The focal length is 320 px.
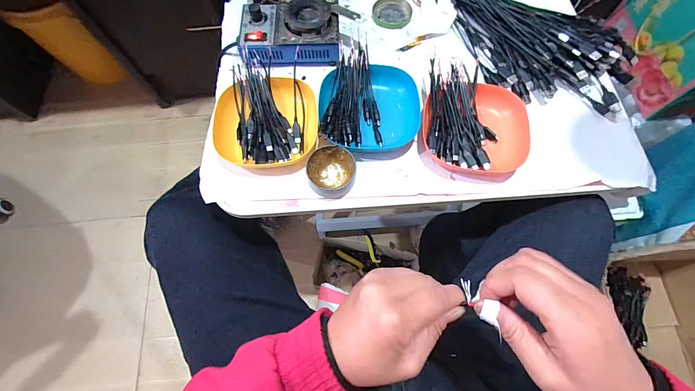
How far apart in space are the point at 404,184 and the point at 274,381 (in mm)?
269

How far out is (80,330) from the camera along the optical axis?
0.828 m

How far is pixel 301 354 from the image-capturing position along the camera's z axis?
0.831 feet

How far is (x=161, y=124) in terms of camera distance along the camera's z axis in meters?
1.123

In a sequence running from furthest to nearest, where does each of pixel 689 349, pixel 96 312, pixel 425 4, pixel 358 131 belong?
1. pixel 96 312
2. pixel 689 349
3. pixel 425 4
4. pixel 358 131

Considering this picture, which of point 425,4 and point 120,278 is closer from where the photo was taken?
point 425,4

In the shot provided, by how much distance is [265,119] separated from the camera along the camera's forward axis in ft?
1.439

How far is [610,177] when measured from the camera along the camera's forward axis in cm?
42.3

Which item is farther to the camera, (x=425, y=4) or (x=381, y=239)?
(x=381, y=239)

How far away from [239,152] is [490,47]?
1.383ft

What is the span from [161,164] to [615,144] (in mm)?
1081

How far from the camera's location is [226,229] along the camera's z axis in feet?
1.456

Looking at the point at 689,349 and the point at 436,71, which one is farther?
the point at 689,349

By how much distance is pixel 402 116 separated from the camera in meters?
0.447

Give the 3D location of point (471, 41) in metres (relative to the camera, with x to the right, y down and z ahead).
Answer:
(0.201, -0.250, 0.511)

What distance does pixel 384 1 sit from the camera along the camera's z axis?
1.782 ft

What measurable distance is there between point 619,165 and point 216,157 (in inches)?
21.71

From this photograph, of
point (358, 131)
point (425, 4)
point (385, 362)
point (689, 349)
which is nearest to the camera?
point (385, 362)

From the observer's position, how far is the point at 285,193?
41.7cm

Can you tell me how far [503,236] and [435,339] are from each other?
0.950ft

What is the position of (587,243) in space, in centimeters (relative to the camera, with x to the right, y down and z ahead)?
(32.1, 6.5, 42.2)

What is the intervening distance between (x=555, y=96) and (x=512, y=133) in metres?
0.111

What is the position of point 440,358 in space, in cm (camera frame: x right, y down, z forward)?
(11.7, 20.5, 39.9)
